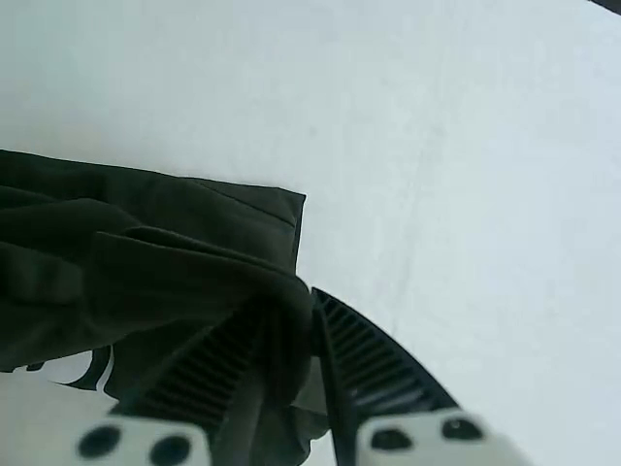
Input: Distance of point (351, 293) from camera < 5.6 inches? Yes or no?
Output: no
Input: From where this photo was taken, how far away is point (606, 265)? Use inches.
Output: 13.1 inches
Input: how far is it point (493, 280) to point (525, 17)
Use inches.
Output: 8.6 inches
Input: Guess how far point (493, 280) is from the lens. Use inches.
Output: 12.2 inches
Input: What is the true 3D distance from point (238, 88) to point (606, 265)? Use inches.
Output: 11.8 inches
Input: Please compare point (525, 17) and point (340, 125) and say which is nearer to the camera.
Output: point (340, 125)
